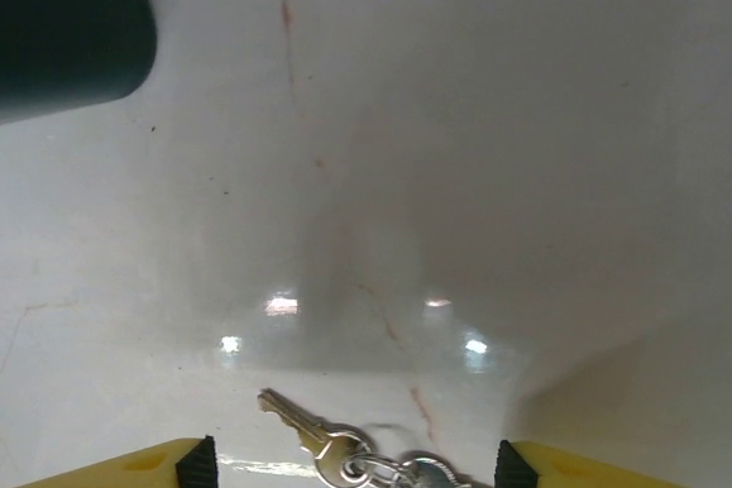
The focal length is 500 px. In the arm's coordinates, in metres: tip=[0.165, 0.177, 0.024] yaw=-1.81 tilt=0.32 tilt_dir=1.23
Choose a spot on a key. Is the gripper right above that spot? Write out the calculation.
Key: at (305, 427)
Where the gripper would land: (378, 415)
Gap right in the image ~ -0.018 m
Gap up in the image ~ -0.008 m
Image right, in the arm's axes = (cos(yaw), sin(yaw)) = (cos(-1.81), sin(-1.81)) = (-0.237, -0.972)
Image up, in the arm's axes = (-sin(yaw), cos(yaw)) = (0.972, -0.237)
Move = gap right * image right + gap up * image up = -0.018 * (-0.237, -0.972) + (-0.008) * (0.972, -0.237) = (-0.004, 0.019) m
New position = tip + move = (0.165, 0.177) + (-0.004, 0.019) = (0.161, 0.196) m
Length of the move = sqrt((-0.004)**2 + 0.019**2) = 0.019 m
Lined up (within 0.02 m)? 0.019 < 0.02, so yes
